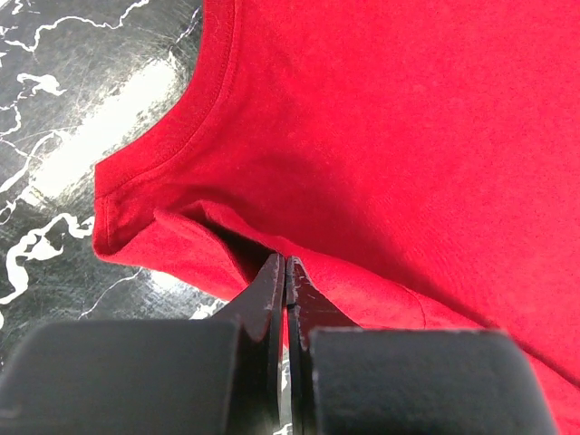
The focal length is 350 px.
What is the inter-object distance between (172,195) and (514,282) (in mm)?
308

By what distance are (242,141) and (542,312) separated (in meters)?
0.328

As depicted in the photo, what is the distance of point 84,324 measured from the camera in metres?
0.033

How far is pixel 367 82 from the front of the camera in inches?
9.15

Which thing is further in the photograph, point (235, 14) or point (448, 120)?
point (448, 120)

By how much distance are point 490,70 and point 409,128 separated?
6.8 centimetres

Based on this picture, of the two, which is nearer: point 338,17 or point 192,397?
point 192,397

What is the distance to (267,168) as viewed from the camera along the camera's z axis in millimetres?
243

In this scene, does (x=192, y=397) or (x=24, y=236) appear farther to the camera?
(x=24, y=236)

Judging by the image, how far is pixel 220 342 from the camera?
0.040 m

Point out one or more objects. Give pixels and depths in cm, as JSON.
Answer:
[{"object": "collar", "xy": [167, 139], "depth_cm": 21.7}]

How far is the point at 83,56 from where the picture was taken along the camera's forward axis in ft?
0.670

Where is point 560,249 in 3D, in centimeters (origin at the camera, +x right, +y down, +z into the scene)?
(24.7, 2.6, 32.0)

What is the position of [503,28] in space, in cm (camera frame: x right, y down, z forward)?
(14.0, -12.7, 23.1)

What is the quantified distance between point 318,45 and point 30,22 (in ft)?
0.534

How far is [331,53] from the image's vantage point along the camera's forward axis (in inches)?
8.63

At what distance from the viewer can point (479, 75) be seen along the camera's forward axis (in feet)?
0.807

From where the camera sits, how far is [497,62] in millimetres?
244
